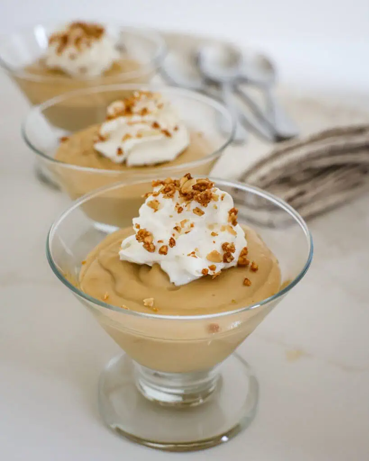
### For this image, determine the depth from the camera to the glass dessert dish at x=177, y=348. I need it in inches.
14.4 in

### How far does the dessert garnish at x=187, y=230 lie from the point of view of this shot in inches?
14.9 in

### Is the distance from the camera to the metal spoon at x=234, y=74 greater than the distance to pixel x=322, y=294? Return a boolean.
true

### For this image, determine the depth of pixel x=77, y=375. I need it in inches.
16.0 in

